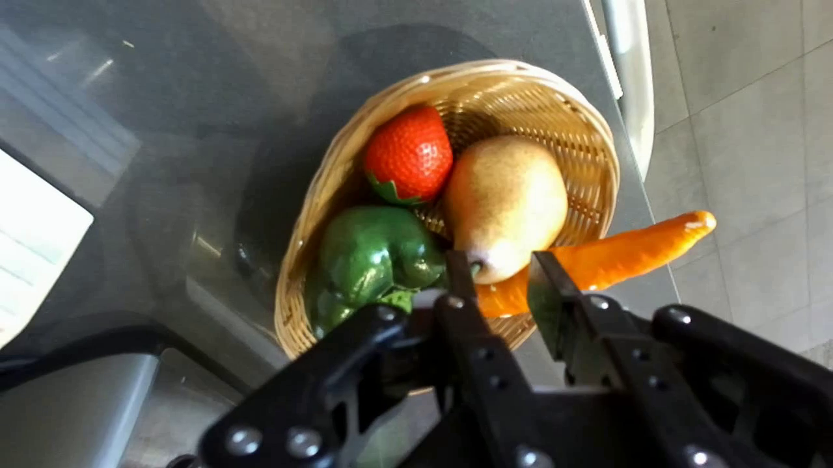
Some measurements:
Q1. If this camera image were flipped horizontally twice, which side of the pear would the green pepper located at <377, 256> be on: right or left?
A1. left

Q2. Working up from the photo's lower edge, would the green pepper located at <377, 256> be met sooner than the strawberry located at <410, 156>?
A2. yes

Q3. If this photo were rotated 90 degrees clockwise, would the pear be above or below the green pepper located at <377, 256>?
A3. below

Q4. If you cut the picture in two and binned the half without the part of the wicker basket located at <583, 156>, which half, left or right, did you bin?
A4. left

